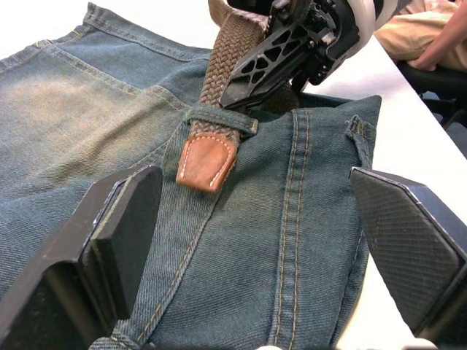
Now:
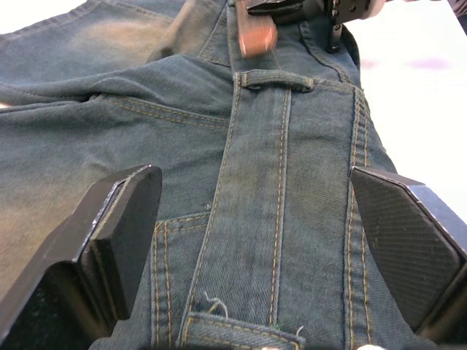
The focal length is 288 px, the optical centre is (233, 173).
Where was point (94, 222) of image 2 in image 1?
on the gripper
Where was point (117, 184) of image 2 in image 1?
on the gripper
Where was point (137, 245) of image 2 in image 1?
on the gripper
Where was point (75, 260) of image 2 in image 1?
on the gripper
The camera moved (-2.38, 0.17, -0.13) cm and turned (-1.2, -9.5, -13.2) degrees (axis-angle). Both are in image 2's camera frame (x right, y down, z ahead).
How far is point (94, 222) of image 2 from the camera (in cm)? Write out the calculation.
Same point in image 1: it moves with the camera, so can't triangulate
Depth by eye: about 6.2 cm
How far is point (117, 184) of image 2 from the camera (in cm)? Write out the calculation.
Same point in image 1: it moves with the camera, so can't triangulate
Depth by eye: about 7.4 cm
